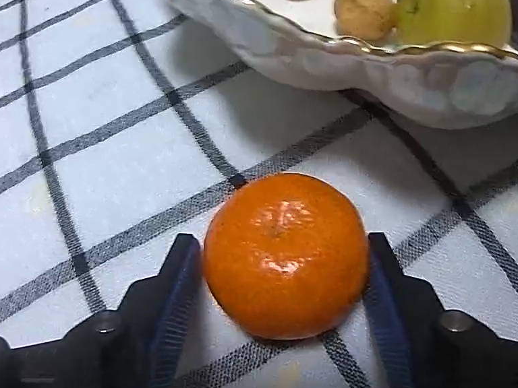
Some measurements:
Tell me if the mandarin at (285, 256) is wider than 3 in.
no
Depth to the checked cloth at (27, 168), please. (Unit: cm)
15.0
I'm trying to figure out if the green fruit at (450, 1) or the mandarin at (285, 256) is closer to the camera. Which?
mandarin
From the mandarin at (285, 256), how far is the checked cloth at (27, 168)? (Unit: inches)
4.8
